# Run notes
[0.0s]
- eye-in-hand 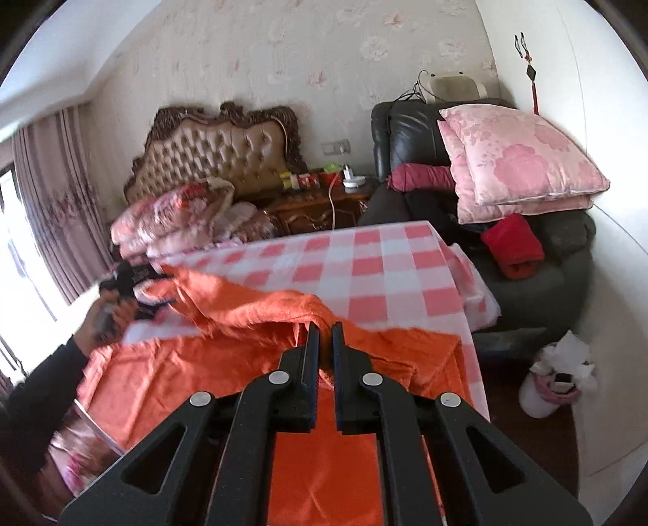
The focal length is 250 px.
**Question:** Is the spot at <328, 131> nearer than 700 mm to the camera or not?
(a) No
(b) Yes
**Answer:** (a) No

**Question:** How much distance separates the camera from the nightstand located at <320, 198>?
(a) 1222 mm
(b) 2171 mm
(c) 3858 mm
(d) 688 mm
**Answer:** (a) 1222 mm

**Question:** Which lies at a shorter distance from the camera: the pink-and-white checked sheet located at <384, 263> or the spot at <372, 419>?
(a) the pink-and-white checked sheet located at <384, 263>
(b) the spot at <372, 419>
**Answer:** (b) the spot at <372, 419>

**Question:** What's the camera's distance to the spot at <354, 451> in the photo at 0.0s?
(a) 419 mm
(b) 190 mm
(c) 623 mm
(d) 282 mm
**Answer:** (b) 190 mm

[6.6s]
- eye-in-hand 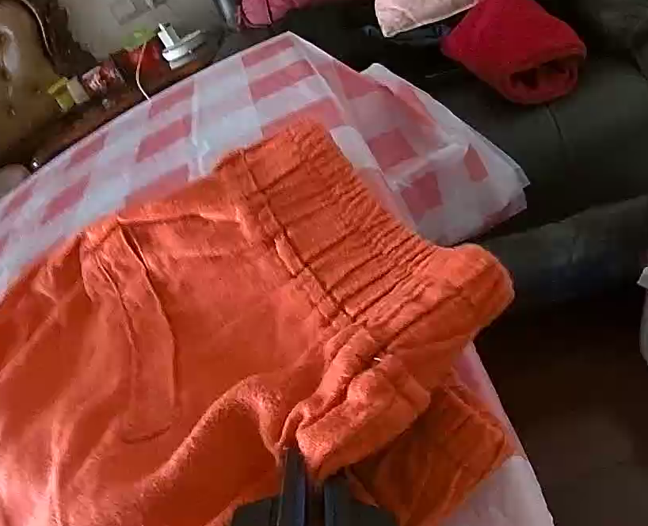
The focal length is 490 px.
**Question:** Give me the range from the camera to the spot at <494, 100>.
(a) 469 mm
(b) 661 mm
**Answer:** (b) 661 mm

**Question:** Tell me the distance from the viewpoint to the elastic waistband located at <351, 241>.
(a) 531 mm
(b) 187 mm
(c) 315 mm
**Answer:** (b) 187 mm

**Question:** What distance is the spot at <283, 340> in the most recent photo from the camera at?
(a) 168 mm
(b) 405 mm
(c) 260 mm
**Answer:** (a) 168 mm

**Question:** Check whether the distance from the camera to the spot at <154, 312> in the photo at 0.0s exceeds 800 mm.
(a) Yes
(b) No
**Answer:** (b) No

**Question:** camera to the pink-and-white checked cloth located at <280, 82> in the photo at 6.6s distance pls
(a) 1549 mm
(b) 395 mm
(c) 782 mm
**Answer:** (b) 395 mm

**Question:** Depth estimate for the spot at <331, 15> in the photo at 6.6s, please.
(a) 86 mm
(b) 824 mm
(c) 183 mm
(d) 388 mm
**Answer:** (b) 824 mm

